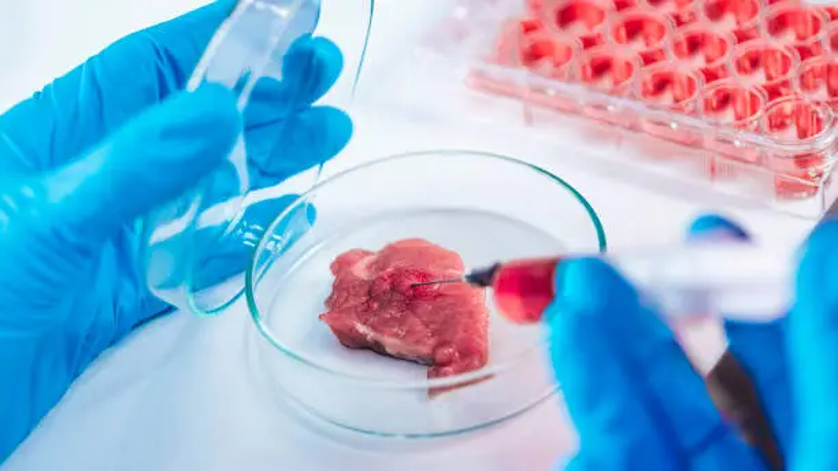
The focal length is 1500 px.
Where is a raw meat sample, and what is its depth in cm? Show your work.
Position in the image: (408, 308)
Edge pixels: (332, 271), (488, 342)
Size in pixels = √((488 - 332)² + (342 - 271)²) = 171 px
Real size ≈ 4.8 cm
Depth = focal length · real size / size in pixels = 1500 · 4.8 / 171 = 42.1 cm
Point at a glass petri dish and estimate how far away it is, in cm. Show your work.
Position in the image: (378, 221)
Edge pixels: (263, 374), (573, 188)
Size in pixels = √((573 - 263)² + (374 - 188)²) = 362 px
Real size ≈ 10.8 cm
Depth = focal length · real size / size in pixels = 1500 · 10.8 / 362 = 44.8 cm
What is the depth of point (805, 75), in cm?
47.3
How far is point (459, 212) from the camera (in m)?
0.465
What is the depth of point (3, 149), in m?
0.425
